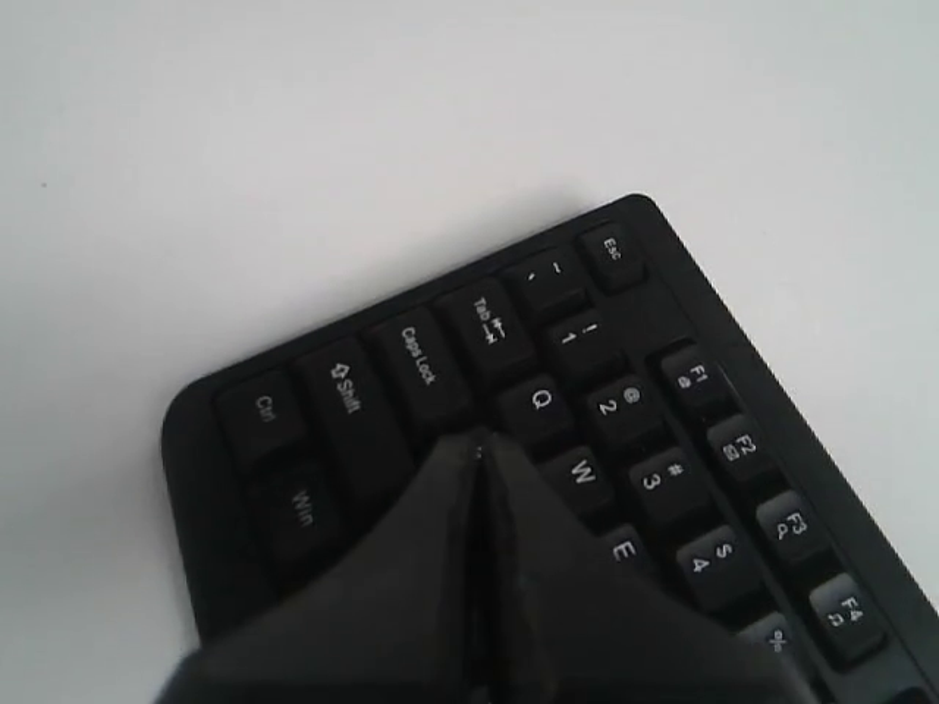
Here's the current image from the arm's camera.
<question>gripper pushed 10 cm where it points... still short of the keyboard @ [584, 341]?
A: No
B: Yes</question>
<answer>A: No</answer>
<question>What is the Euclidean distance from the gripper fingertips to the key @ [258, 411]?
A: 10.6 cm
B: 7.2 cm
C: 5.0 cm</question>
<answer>B: 7.2 cm</answer>
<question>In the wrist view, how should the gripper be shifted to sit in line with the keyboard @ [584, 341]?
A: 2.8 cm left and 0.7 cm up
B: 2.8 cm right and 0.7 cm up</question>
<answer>B: 2.8 cm right and 0.7 cm up</answer>
